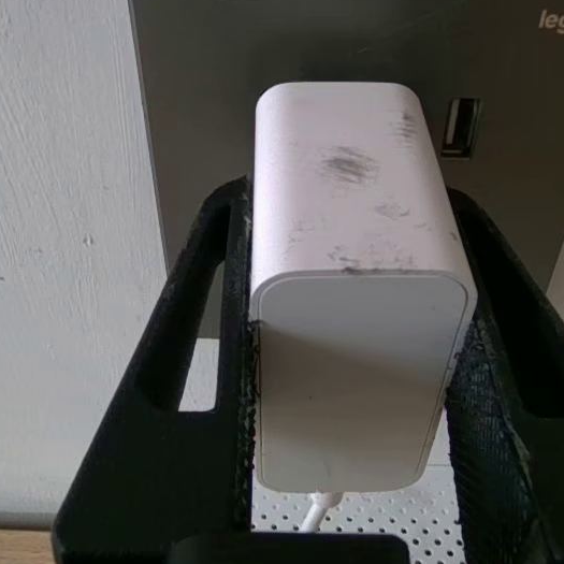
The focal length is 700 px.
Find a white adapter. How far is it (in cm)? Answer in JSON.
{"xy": [344, 191], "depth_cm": 10.4}
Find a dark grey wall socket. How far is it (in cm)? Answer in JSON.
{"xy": [538, 96], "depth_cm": 13.6}
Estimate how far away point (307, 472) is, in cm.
12.3
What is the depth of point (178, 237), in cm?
16.1
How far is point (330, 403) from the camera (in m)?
0.109
